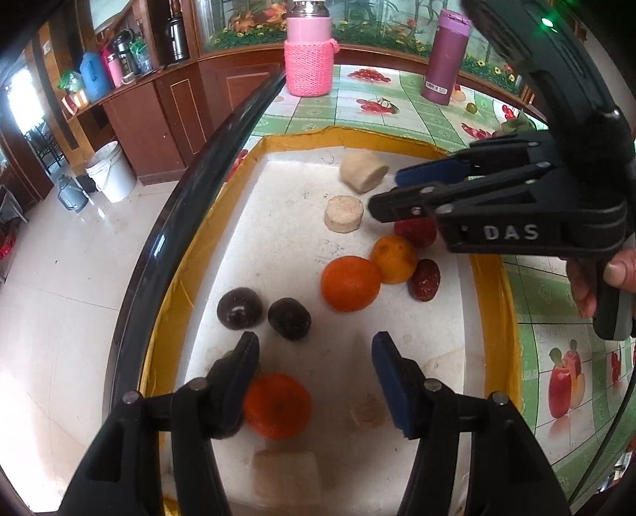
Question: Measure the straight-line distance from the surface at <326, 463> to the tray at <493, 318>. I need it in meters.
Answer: About 0.130 m.

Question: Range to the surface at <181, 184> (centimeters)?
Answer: About 22.1 cm.

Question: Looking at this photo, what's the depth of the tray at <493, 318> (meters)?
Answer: About 0.118 m.

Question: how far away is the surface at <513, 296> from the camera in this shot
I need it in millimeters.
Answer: About 162 mm.

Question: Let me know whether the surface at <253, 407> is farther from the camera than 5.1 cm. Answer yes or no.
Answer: Yes.

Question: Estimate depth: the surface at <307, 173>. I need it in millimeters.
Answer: About 218 mm.

